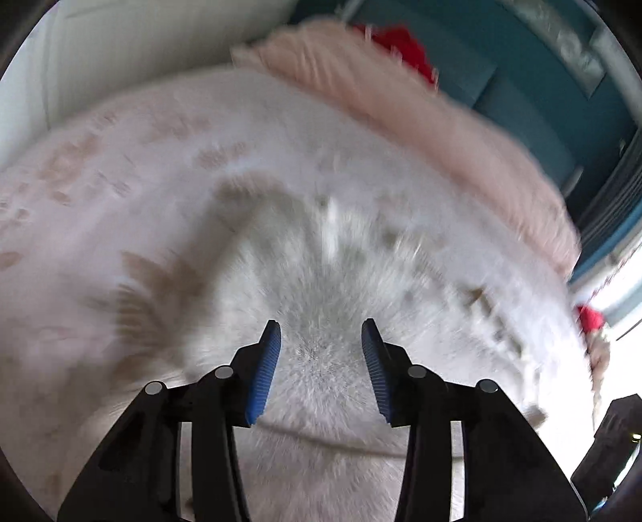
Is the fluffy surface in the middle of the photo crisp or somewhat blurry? It looks somewhat blurry.
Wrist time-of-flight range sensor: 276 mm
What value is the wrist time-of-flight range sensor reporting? The wrist time-of-flight range sensor is reporting 276 mm.
How far off is the spot at 368,140 from whoever took this picture? I need it in centimetres. 49.4 centimetres
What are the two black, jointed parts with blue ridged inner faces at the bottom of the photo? They are the fingers of a gripper.
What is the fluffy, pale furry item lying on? It is lying on a pale bedspread with a leaf-like print.
Looking at this photo, what's the depth of the spot at 321,281? I need it in centimetres. 21.4 centimetres
closer to camera: the spot at 247,62 or the spot at 264,214? the spot at 264,214
